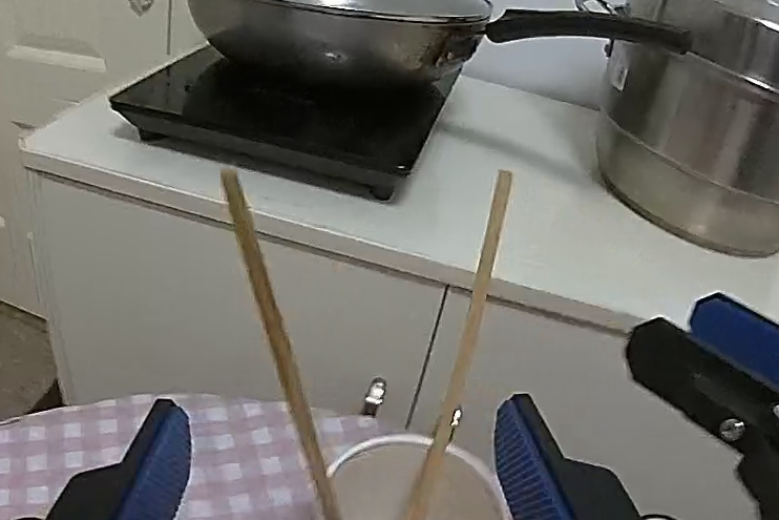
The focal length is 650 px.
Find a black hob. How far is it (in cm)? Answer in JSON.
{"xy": [352, 140], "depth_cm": 54.0}
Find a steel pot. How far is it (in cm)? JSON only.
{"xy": [719, 140], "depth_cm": 50.7}
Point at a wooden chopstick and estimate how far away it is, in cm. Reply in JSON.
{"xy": [417, 491], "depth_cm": 27.5}
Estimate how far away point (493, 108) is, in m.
0.781
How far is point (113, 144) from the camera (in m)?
0.567
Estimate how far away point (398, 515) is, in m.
0.291
